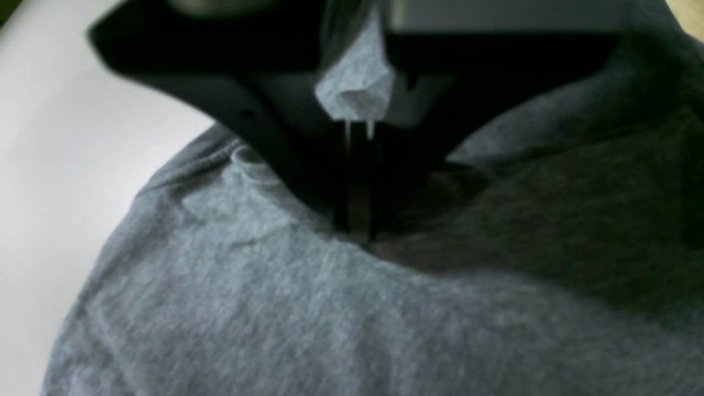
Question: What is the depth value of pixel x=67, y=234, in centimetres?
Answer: Pixel x=67, y=234 sits about 19.6 centimetres away.

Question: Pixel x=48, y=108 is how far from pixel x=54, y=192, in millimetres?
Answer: It's about 132 millimetres.

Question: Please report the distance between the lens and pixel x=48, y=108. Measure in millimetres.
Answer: The camera is 288 millimetres from pixel x=48, y=108.

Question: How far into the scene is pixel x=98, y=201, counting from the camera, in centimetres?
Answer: About 19.8 centimetres.

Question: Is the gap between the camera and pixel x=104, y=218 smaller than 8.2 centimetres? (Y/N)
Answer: N

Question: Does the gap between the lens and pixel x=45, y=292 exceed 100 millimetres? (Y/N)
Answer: Y

